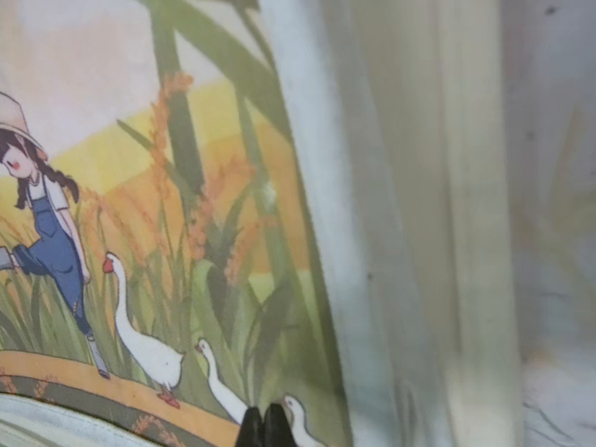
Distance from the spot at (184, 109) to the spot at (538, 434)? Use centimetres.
13.0 cm.

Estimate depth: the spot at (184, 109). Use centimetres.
9.5 cm.

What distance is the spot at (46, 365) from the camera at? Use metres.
0.204 m.

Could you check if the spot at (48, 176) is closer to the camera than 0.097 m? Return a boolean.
False

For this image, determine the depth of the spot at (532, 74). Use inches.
3.3 in.

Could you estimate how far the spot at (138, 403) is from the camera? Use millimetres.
170 mm.

